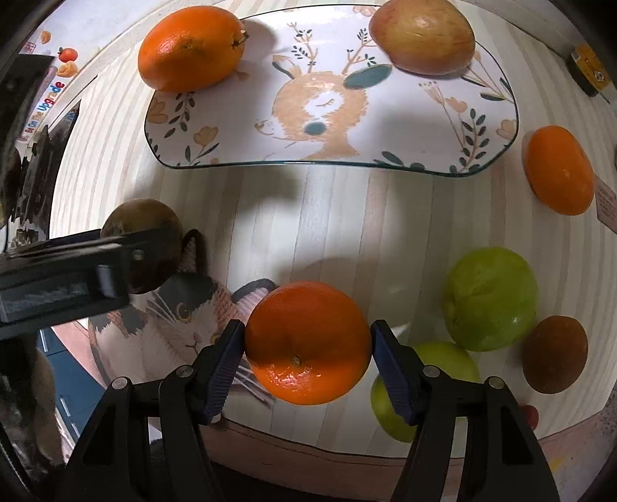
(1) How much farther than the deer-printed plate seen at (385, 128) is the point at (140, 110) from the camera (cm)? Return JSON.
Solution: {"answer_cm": 5.7}
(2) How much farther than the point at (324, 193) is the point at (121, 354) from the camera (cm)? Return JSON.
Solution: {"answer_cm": 5.2}
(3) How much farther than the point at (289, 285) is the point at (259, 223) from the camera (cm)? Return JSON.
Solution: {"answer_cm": 4.0}
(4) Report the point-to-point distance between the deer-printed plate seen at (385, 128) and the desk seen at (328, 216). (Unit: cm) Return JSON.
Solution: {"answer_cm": 6.7}
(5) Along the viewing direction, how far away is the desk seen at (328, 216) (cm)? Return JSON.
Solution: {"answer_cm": 14.2}
